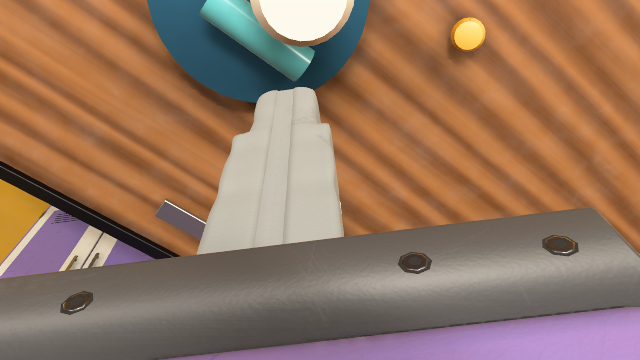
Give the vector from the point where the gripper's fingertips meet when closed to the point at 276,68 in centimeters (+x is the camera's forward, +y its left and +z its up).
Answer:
(38.1, 4.0, 10.8)

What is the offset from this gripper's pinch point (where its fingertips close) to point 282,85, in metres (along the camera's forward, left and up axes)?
(0.428, 0.037, 0.097)

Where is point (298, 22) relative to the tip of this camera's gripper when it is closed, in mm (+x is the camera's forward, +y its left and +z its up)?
(260, 9, 122)

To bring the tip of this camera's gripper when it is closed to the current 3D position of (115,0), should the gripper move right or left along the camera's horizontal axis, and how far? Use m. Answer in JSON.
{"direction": "left", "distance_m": 0.241}

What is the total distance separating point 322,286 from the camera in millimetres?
68

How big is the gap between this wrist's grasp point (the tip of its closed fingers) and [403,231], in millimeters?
115

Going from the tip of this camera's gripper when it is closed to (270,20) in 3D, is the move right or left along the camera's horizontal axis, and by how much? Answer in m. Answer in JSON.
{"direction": "left", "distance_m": 0.034}

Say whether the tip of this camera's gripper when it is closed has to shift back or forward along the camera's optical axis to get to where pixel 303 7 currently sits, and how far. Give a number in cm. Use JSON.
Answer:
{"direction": "forward", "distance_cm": 25.4}

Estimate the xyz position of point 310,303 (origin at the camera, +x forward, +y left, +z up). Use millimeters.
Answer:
(65, 1, -17)

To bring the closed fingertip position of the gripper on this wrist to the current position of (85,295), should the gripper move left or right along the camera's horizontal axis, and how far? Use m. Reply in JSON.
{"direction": "left", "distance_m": 0.024}

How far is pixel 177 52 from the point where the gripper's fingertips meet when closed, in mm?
457

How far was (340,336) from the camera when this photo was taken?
62 millimetres

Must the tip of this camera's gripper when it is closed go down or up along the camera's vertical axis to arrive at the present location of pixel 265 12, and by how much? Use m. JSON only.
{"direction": "up", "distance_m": 0.129}

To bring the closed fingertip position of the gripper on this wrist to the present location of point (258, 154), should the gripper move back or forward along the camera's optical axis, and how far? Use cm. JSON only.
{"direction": "back", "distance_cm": 5.3}

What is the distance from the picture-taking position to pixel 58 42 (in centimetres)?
61.5

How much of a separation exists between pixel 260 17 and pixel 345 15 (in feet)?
0.262

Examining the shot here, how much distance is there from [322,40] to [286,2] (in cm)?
5.2

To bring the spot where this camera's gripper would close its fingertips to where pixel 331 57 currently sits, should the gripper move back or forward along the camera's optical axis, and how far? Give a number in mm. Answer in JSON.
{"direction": "forward", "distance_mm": 412}

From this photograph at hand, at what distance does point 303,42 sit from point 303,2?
0.037 metres

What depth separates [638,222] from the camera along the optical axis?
2.552 feet
